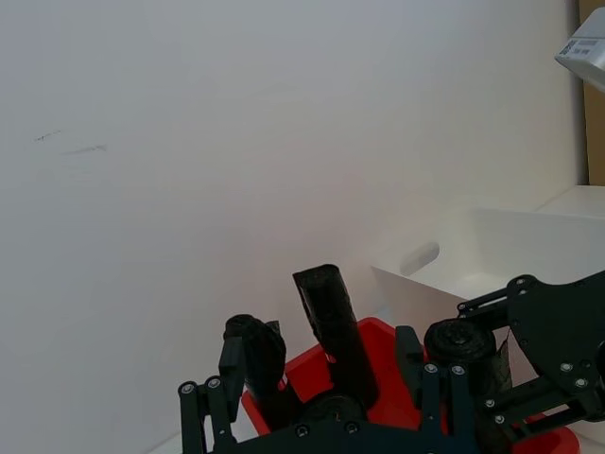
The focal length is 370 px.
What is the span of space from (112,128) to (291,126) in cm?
20.8

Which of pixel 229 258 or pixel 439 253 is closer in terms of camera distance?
pixel 229 258

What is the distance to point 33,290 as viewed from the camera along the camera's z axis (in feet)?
1.22

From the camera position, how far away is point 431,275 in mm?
554

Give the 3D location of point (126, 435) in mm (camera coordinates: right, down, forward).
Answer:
(-206, 248, 427)

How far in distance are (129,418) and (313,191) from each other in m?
0.35

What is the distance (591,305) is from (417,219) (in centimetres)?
40.4

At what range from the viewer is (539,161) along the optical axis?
28.76 inches

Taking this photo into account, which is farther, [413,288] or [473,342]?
[413,288]

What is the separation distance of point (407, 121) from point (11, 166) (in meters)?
0.50

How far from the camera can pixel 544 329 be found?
20.2cm

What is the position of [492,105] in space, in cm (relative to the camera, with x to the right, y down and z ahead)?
(33.1, -20.4, 64.9)

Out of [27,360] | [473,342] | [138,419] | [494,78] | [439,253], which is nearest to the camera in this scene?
[473,342]

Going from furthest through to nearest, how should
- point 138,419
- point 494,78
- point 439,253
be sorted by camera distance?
point 494,78 > point 439,253 > point 138,419

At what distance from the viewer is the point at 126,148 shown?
0.40 meters

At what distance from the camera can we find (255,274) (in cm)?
48.0

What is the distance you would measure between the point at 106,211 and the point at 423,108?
0.47 m

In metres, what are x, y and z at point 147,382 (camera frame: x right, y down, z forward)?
(-0.183, 0.188, 0.432)

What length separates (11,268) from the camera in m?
0.36

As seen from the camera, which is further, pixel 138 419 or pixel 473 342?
pixel 138 419

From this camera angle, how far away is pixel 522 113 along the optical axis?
68.7 centimetres

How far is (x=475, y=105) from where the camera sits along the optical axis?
0.63 meters

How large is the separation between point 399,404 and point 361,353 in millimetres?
74
